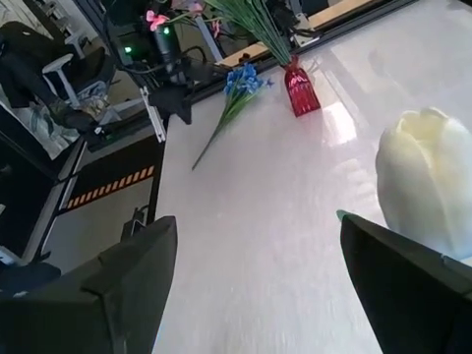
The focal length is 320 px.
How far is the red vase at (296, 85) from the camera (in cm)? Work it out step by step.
Physical size ~ 4.6 cm
Edge pixels: (287, 89), (310, 80)
Size in pixels = sqrt((310 - 287)**2 + (89 - 80)**2) = 25 px
Depth = focal length * physical size / size in pixels = 320 * 4.6 / 25 = 58.9 cm
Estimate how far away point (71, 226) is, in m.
2.328
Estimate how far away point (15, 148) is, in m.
2.560
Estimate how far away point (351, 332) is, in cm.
36.0
